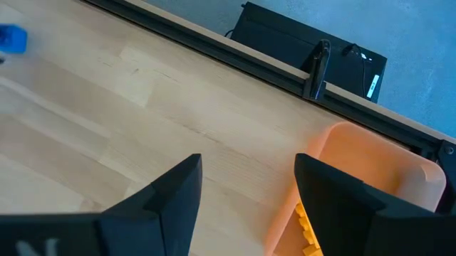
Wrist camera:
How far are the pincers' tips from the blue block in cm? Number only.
39.7
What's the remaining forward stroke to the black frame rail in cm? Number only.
16.4
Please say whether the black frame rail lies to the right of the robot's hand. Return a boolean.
true
